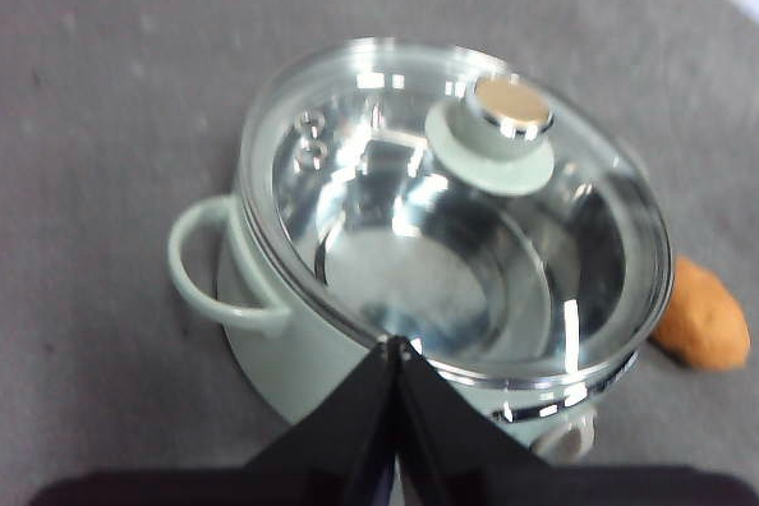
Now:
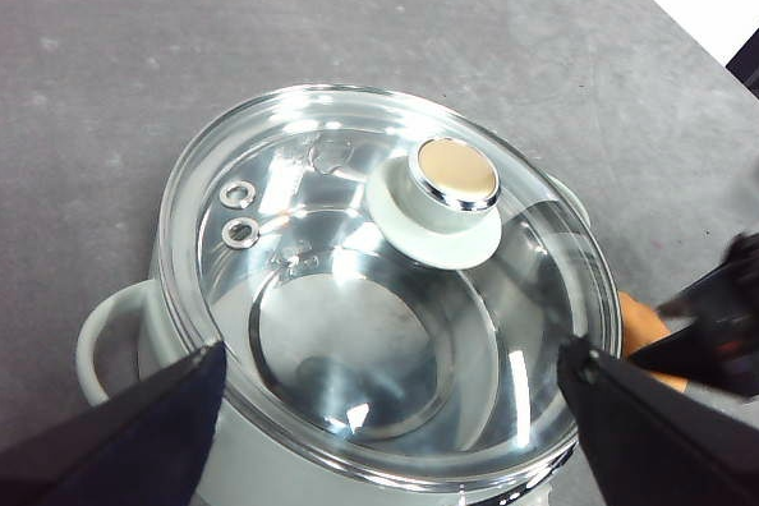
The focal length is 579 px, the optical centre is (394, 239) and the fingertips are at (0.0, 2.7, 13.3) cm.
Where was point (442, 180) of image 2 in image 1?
[498, 109]
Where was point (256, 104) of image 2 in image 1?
[328, 52]
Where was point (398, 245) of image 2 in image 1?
[456, 172]
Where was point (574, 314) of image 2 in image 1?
[626, 252]
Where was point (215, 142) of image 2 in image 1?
[290, 87]
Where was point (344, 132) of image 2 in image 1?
[407, 88]
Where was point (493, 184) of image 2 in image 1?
[547, 114]
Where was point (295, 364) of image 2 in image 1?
[358, 298]
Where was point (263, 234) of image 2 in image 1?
[333, 181]
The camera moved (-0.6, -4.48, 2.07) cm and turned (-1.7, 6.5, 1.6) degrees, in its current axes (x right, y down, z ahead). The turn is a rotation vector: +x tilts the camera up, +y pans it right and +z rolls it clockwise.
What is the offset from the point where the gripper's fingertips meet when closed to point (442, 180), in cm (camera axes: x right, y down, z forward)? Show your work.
Match in image 1: (498, 109)
Lens distortion: small
Corrected for the turn = (498, 109) rotated by (1.7, -6.5, -1.6) degrees = (428, 91)
Shift in y = 91 - 180 = -89 px
Pixels from centre = 91 - 239 = -148 px
Depth = (focal length · move down - pixels from centre · move ahead) / shift = (579 · (-4.48) - (-148) · 2.07) / (-89) = (-2593.92 - (-306.36)) / (-89) = -2287.56 / (-89) = 25.7 cm
Right of the camera = (x - centre x) · depth / focal length = (442 - 394) · 25.7 / 579 = 2.1 cm
Down from the camera = (y - centre y) · depth / focal length = (180 - 239) · 25.7 / 579 = -2.6 cm
Offset = (right, down, depth) - fingertips = (2.1, -2.6, 25.7) - (0.0, 2.7, 13.3) = (2.1, -5.3, 12.4) cm
Between the fingers? no
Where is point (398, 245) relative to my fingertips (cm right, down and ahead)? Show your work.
Match in image 1: (456, 172)
Lens distortion: small
Corrected for the turn = (456, 172) rotated by (1.7, -6.5, -1.6) degrees = (388, 154)
Shift in y = 154 - 245 = -91 px
Pixels from centre = 154 - 239 = -85 px
Depth = (focal length · move down - pixels from centre · move ahead) / shift = (579 · (-4.48) - (-85) · 2.07) / (-91) = (-2593.92 - (-175.95)) / (-91) = -2417.97 / (-91) = 26.6 cm
Right of the camera = (x - centre x) · depth / focal length = (398 - 394) · 26.6 / 579 = 0.2 cm
Down from the camera = (y - centre y) · depth / focal length = (245 - 239) · 26.6 / 579 = 0.3 cm
Offset = (right, down, depth) - fingertips = (0.2, 0.3, 26.6) - (0.0, 2.7, 13.3) = (0.2, -2.4, 13.3) cm
Between the fingers? no
